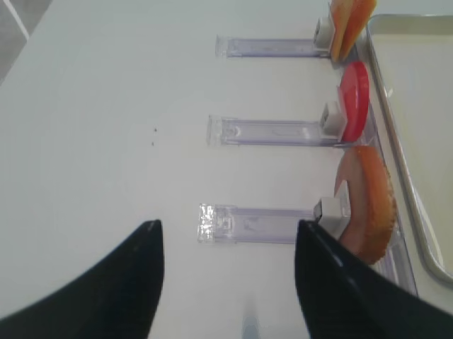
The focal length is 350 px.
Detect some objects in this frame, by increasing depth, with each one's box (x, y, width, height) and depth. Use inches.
red round slice: [335, 145, 61, 119]; 9.7 in
white plastic block: [314, 181, 37, 58]; 11.4 in
red round slice: [339, 61, 30, 82]; 13.0 in
clear plastic rail: [197, 204, 117, 40]; 13.3 in
white plastic block: [319, 101, 29, 39]; 14.2 in
clear plastic rail: [207, 116, 144, 31]; 15.8 in
white plastic block: [314, 16, 21, 36]; 17.6 in
metal tray: [367, 15, 86, 271]; 18.3 in
clear plastic rail: [216, 36, 114, 22]; 19.2 in

